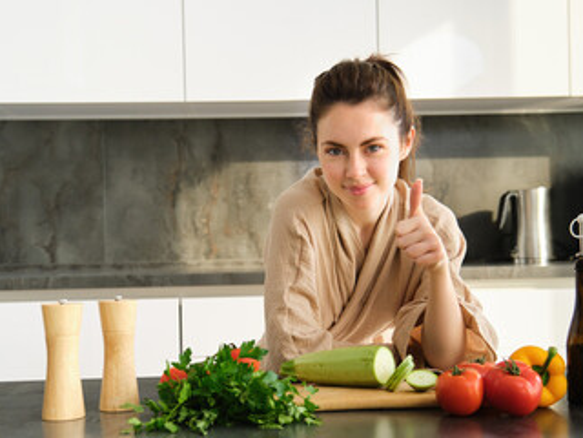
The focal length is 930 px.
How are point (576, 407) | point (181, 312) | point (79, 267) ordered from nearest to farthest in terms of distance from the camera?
point (576, 407) → point (181, 312) → point (79, 267)

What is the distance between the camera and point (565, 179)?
3.71 meters

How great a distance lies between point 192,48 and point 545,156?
148cm

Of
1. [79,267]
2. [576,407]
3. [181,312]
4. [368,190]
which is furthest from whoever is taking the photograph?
[79,267]

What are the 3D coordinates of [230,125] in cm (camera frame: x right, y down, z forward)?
(-24, -37, 367)

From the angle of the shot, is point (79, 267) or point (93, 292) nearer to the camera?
point (93, 292)

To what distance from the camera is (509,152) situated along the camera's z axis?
3712 millimetres

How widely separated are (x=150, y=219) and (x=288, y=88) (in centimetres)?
81

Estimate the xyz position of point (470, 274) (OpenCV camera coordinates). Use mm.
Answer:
(583, 180, 3016)

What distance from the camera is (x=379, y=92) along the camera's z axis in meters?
1.75

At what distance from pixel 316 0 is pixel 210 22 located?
14.8 inches

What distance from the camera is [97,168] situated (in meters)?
3.65

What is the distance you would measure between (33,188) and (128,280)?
0.86m

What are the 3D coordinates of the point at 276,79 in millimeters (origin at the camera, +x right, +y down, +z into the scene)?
(-53, -485, 3252)

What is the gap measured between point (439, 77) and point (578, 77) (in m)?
0.49

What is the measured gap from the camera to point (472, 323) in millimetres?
1714

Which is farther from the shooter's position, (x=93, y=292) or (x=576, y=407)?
(x=93, y=292)

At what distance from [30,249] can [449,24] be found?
1792 millimetres

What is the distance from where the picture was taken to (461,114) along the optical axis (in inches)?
145

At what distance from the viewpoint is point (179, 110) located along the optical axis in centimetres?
348

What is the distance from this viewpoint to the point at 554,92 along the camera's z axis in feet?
10.8

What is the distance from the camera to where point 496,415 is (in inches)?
51.4
